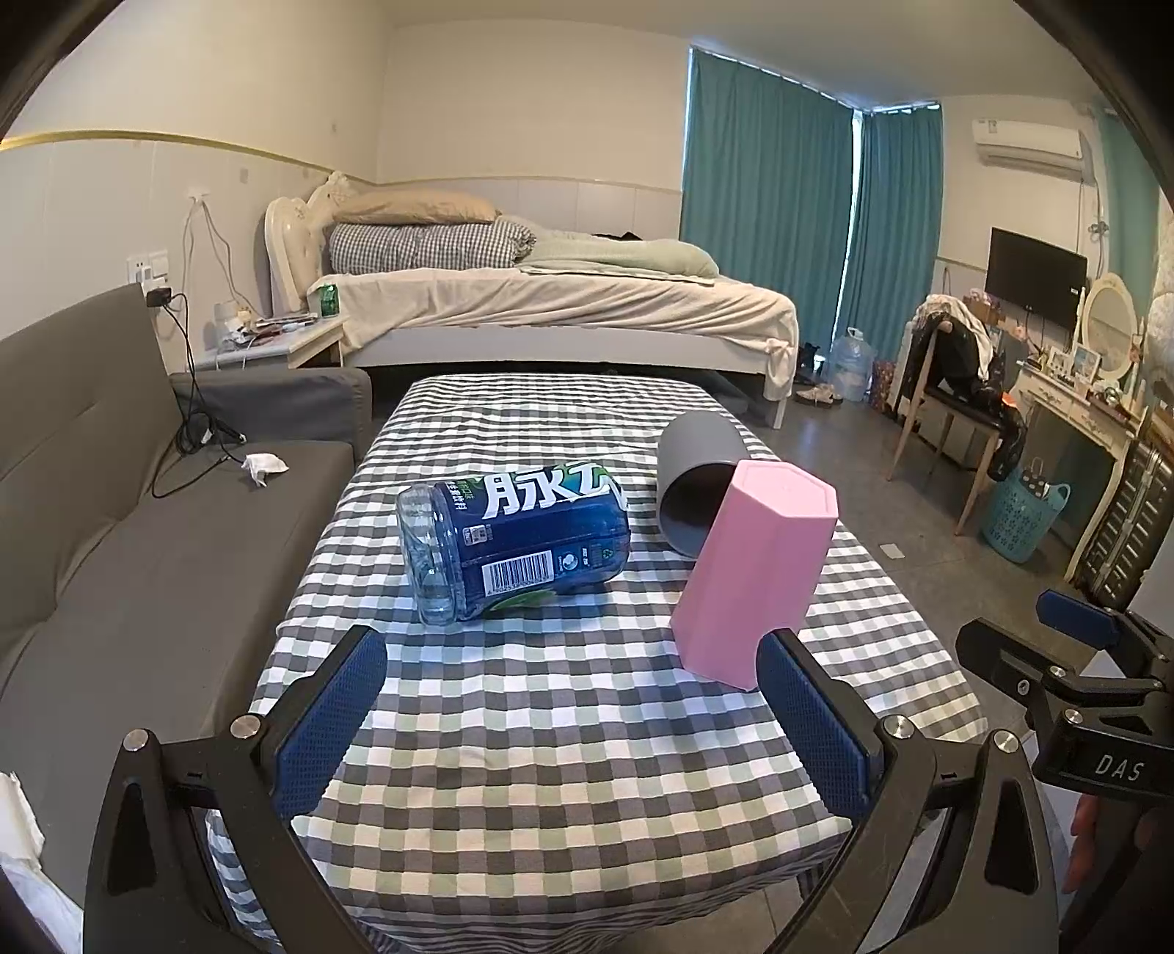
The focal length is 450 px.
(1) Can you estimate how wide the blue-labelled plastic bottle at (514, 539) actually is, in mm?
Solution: 62 mm
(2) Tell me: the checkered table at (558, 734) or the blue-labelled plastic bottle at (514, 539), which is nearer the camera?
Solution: the checkered table
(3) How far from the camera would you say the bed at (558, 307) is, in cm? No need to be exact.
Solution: 154 cm
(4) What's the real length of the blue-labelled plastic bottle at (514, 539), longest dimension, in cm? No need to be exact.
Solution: 11 cm
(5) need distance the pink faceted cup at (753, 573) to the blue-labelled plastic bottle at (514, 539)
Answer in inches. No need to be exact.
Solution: 4 in
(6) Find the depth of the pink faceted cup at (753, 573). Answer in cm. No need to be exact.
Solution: 17 cm
